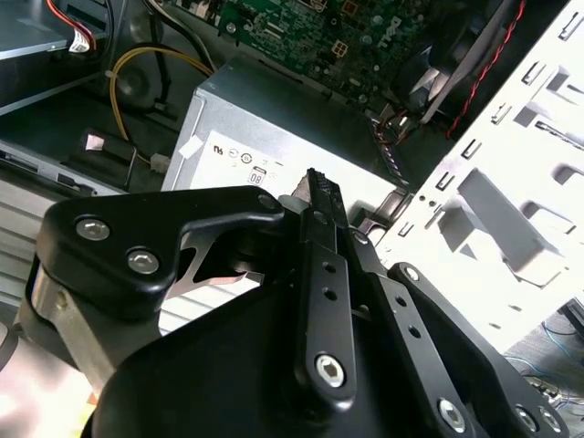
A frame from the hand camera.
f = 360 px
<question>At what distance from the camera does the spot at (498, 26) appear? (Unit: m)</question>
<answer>0.172 meters</answer>
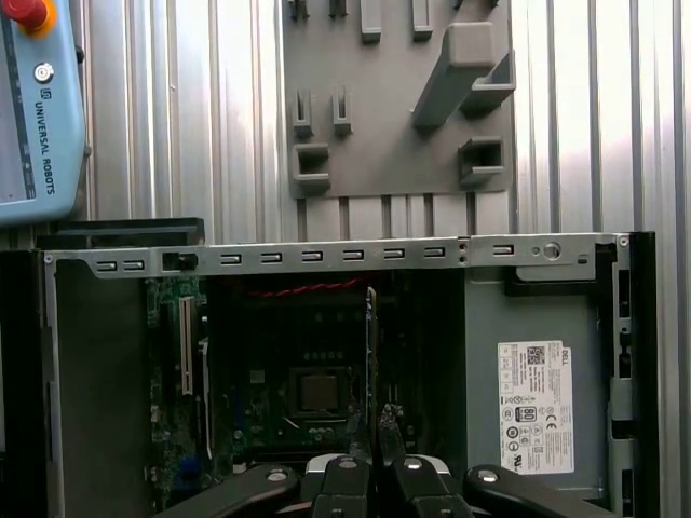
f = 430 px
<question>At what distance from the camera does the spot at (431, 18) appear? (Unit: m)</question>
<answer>0.389 meters</answer>
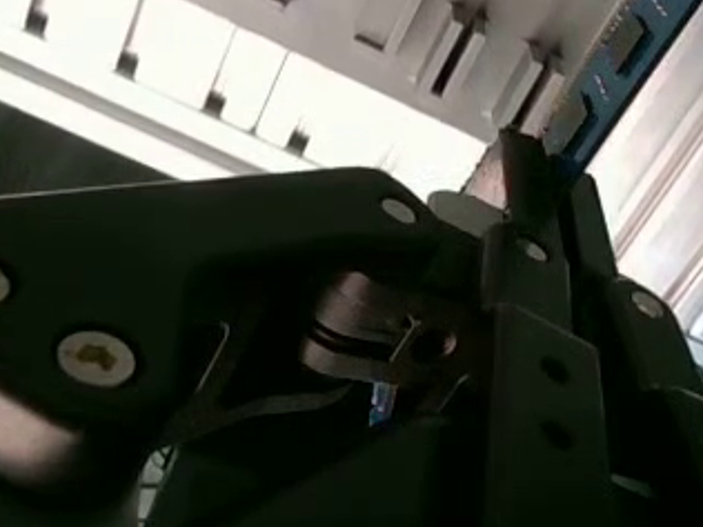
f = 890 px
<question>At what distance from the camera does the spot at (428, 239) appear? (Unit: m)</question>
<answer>0.116 meters</answer>
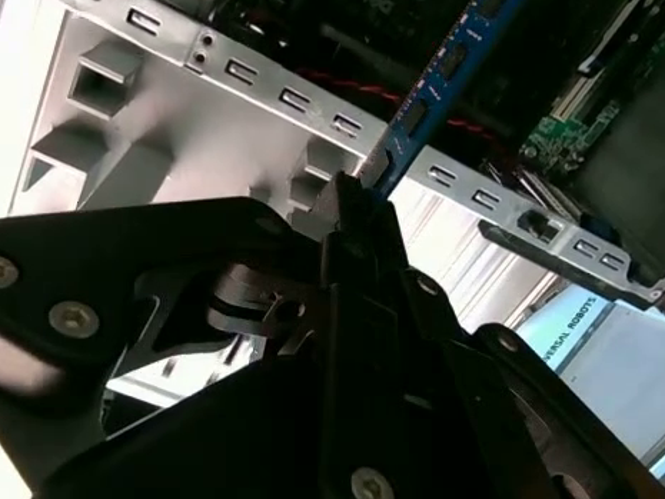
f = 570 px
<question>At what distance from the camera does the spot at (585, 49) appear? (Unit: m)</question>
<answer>0.293 meters</answer>
